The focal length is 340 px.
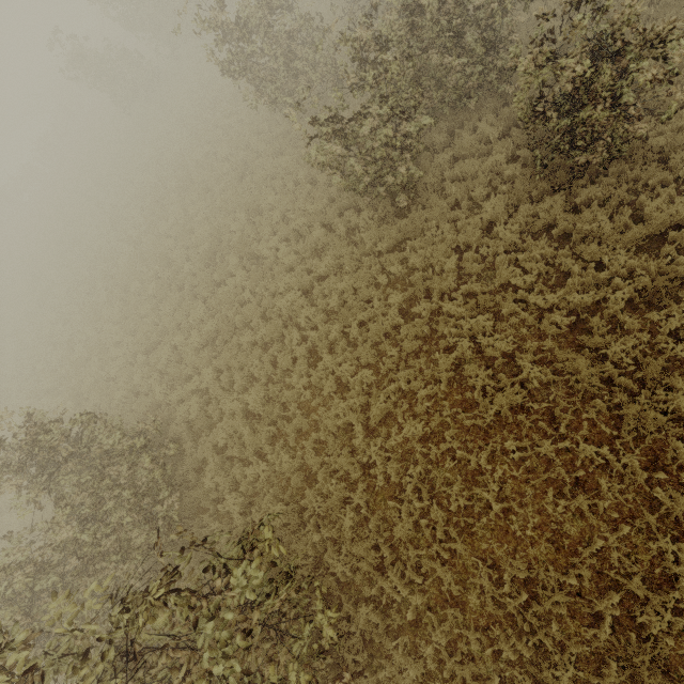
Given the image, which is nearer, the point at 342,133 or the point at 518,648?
the point at 518,648

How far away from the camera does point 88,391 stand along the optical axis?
14438mm

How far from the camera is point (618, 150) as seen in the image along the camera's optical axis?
22.4ft

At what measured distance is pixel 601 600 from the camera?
559 cm

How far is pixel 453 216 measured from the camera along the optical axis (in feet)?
31.7

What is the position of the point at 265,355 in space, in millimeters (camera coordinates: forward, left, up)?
(10836, 2421, -423)

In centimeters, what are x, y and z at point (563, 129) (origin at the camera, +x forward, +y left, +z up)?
(704, -456, 437)

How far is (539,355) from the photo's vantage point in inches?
282

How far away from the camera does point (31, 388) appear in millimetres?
16688

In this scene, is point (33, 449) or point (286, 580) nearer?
point (286, 580)

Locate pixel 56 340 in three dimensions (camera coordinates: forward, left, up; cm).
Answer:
(1661, 1388, 8)

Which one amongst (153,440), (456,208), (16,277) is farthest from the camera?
(16,277)

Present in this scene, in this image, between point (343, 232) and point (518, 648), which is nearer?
point (518, 648)

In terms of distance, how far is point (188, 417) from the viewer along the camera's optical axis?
1130 cm

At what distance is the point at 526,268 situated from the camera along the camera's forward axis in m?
8.04

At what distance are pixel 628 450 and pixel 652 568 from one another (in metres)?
1.82

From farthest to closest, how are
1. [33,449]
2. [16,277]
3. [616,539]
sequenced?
1. [16,277]
2. [33,449]
3. [616,539]

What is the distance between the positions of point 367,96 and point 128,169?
16.6 m

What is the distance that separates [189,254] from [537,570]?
15.6 m

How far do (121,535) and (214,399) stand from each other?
13.6ft

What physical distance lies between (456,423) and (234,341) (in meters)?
7.43

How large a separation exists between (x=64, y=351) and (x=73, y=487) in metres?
10.4

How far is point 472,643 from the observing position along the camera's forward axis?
5.94 m
